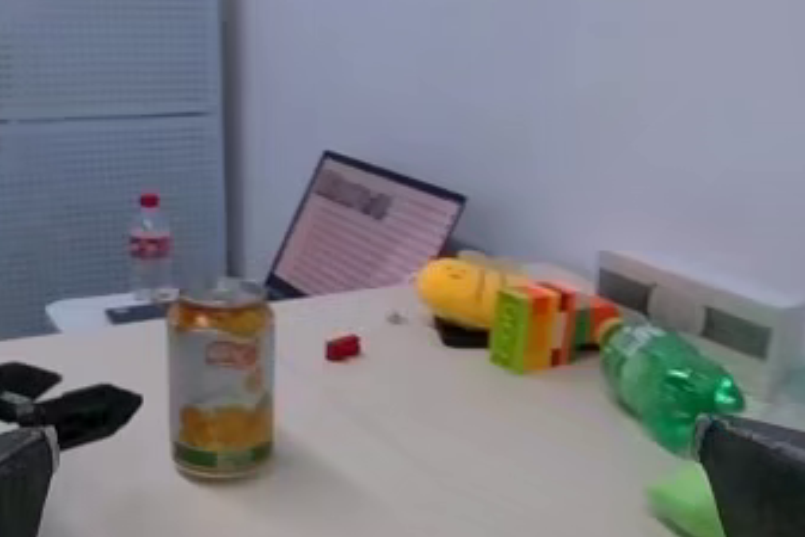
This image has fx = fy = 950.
[request] For a 10 cm opening, is the can narrow enough? (yes/no)
[reply] Yes
[request] If I'm looking through this camera, how far away is the can (centimeters)? A rough figure will do.
[reply] ~54 cm
[request] How far does the can extend at its longest (centimeters)? A rough figure will do.
[reply] ~12 cm
